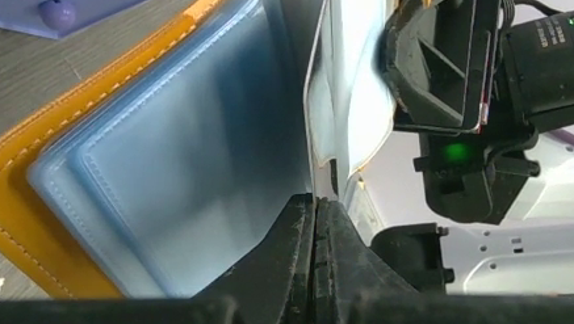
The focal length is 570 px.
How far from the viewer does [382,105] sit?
0.210 m

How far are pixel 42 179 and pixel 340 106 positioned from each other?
0.287 ft

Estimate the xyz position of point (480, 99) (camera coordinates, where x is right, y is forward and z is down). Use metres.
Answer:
(0.089, 0.256, -0.029)

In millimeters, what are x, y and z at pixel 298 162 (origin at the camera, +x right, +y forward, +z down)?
(4, 163, 0)

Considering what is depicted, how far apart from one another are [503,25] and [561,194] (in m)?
0.140

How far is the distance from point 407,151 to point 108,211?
28.78 inches

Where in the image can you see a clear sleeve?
(185, 147)

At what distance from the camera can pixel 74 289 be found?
0.425 ft

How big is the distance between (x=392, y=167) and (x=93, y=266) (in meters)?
0.733

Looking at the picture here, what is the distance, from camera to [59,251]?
12.1 cm

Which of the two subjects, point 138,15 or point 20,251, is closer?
point 20,251

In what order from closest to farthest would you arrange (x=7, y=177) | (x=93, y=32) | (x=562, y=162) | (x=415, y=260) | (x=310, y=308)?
1. (x=310, y=308)
2. (x=7, y=177)
3. (x=562, y=162)
4. (x=93, y=32)
5. (x=415, y=260)

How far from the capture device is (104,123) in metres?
0.107

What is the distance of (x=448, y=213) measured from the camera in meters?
0.395

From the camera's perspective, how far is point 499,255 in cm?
48.8

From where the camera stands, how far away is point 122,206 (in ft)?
0.380

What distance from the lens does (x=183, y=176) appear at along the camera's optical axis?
12.7 centimetres

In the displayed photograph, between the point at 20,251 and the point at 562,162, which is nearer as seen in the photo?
the point at 20,251
